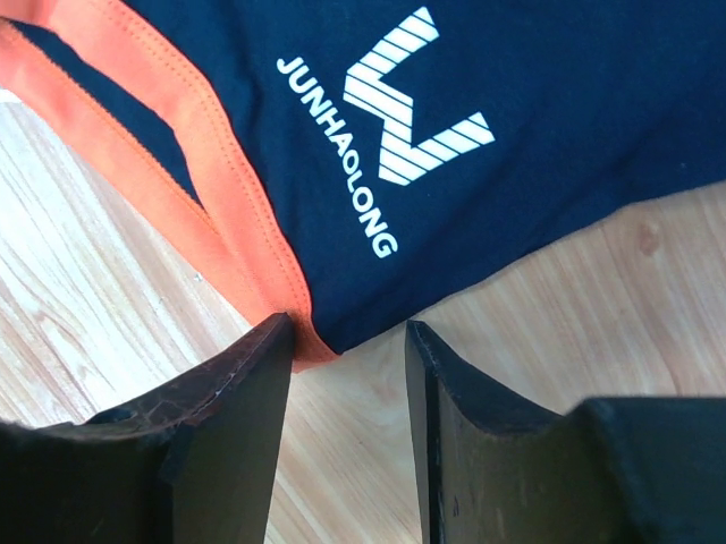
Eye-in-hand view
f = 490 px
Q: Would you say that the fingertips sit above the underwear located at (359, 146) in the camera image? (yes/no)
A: No
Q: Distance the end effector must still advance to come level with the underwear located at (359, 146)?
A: Approximately 28 millimetres
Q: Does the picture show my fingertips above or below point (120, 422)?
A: Above
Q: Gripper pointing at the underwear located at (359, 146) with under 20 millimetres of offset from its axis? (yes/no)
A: No
